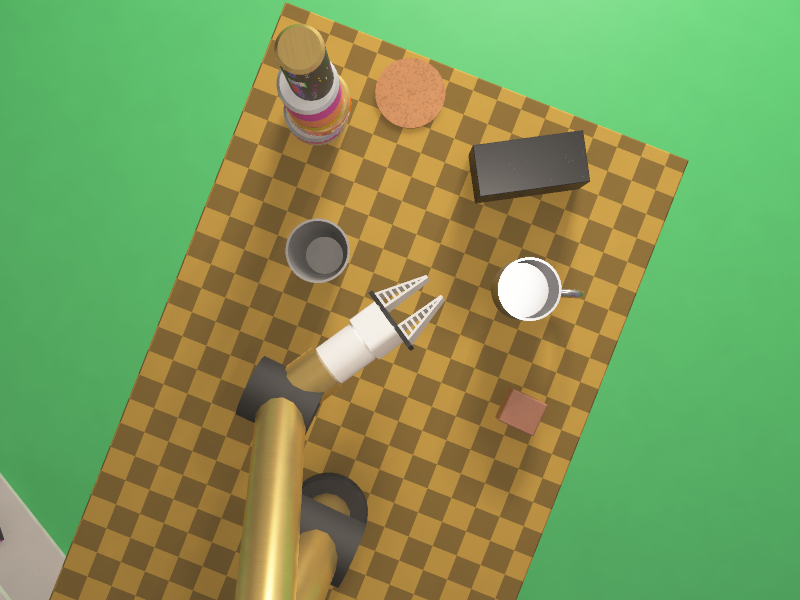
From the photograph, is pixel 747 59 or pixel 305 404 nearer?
pixel 305 404

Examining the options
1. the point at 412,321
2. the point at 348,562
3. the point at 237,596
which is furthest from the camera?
the point at 412,321

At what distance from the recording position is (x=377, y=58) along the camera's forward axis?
50.94 inches

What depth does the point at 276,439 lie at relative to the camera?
43.16 inches

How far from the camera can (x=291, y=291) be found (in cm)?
129.2

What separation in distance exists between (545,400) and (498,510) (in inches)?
6.40

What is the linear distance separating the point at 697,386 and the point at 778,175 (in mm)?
469

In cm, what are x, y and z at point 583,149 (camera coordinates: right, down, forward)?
(23.4, -19.2, 120.9)

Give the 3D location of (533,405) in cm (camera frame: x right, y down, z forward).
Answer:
(17.5, 13.9, 124.6)

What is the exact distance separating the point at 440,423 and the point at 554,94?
941 millimetres

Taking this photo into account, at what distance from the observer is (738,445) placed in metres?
1.964

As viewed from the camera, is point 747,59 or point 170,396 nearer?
point 170,396

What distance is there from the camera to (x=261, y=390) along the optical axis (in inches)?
45.24

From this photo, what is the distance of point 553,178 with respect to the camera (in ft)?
3.967

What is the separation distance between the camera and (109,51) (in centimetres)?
197.1

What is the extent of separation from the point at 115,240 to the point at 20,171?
0.801ft

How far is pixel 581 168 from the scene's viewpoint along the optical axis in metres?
1.209
